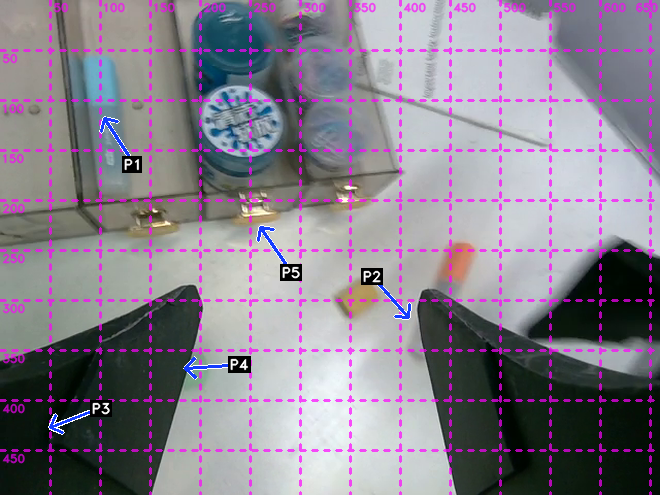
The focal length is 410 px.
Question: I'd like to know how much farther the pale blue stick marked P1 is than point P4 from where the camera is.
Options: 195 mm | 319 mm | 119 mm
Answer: 195 mm

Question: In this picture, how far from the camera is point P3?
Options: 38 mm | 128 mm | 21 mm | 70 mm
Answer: 70 mm

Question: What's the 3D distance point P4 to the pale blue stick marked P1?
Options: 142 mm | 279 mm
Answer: 279 mm

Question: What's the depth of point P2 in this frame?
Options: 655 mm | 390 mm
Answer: 390 mm

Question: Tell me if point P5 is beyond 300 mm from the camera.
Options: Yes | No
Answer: Yes

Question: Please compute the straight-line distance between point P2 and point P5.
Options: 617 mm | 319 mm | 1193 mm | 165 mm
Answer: 165 mm

